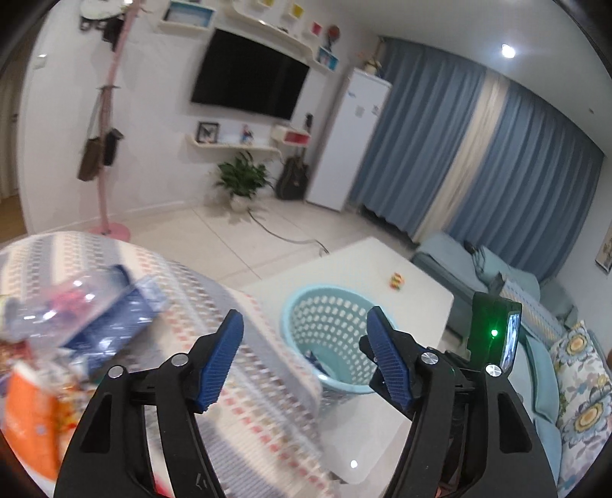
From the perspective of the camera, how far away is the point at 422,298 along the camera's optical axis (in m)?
1.10

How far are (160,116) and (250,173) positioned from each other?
0.90 metres

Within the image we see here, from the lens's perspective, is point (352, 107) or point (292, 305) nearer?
point (292, 305)

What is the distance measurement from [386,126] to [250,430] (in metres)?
3.01

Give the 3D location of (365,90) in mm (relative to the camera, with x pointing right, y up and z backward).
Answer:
(638, 1747, -2032)

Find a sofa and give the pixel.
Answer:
(555, 364)

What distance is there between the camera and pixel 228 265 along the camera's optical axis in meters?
1.47

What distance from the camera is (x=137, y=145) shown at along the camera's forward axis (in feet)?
3.98

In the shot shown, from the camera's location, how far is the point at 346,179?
2603 mm

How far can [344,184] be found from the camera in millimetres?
2634

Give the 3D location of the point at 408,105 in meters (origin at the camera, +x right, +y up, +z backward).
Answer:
(1.225, 1.767, -2.208)

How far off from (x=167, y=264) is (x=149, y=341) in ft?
0.41

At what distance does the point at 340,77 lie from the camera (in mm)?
2176

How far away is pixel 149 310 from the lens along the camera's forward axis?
18.6 centimetres

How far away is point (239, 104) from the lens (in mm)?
1579

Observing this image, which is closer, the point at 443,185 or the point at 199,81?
the point at 199,81

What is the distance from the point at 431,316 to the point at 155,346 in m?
1.12

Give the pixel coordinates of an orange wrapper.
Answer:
[31,421]

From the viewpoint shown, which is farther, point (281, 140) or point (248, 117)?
point (281, 140)
